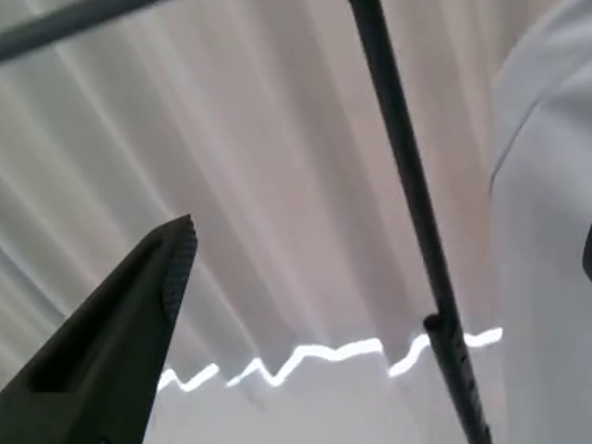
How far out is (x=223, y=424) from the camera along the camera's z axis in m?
1.415

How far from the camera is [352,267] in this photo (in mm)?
1295

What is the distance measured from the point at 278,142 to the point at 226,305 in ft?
1.718

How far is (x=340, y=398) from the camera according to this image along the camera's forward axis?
52.47 inches

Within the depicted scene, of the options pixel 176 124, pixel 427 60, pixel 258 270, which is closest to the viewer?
pixel 427 60

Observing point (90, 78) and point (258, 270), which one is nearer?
point (90, 78)

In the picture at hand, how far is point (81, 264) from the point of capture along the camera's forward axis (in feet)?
4.635

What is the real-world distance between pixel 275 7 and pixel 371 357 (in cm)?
92.5

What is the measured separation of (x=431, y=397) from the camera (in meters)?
1.236

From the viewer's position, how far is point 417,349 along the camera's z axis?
1361 mm

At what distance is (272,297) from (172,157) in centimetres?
46.5

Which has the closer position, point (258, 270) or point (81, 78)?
point (81, 78)

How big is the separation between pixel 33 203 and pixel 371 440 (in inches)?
39.76

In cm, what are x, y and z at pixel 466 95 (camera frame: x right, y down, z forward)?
(33.2, -24.8, 98.9)

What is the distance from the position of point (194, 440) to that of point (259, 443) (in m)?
0.203

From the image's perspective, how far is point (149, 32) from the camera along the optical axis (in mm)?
1038

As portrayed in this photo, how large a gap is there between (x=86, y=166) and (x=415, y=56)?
0.789 meters

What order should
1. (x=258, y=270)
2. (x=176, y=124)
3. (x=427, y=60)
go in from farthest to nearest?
1. (x=258, y=270)
2. (x=176, y=124)
3. (x=427, y=60)

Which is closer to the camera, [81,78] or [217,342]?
[81,78]

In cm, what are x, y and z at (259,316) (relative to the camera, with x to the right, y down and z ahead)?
(-10.4, 26.7, 144.1)

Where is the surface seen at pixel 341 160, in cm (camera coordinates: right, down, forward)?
(10.0, -13.5, 114.2)

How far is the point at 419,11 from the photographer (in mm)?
914

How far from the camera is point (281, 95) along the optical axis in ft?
3.524
